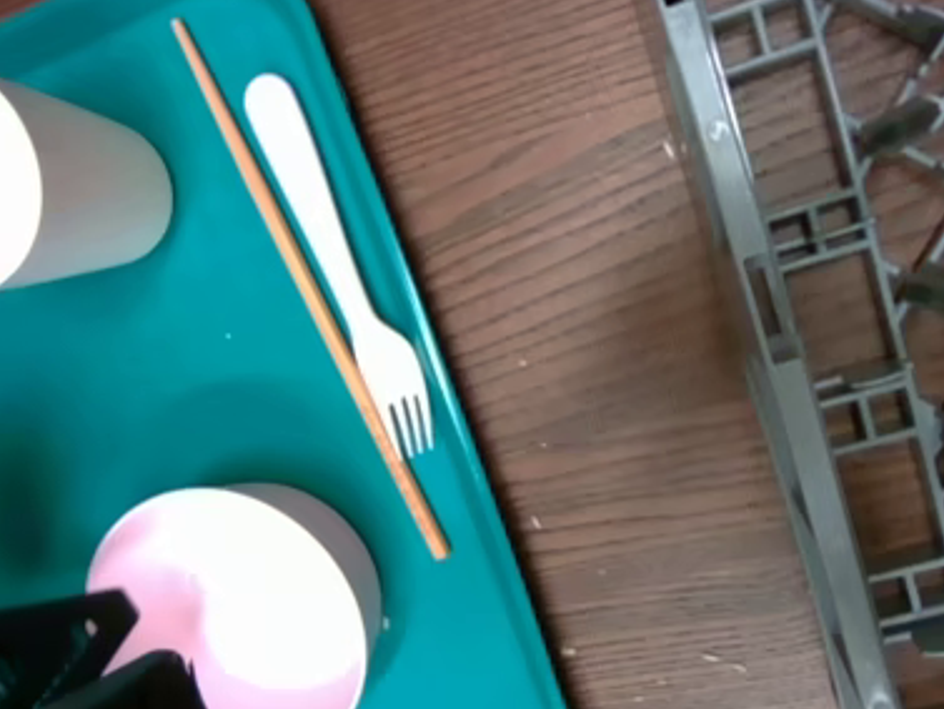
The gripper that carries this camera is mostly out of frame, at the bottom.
the cup at (3, 191) offset from the jaw tips along pointing direction = 19.6 cm.
fingertip distance (the teal tray at (126, 382)) = 32.9 cm.
the cup at (3, 191) sideways correction = Left: 19.1 cm.
EE-frame vertical error the cup at (3, 191) = Up: 2.4 cm.
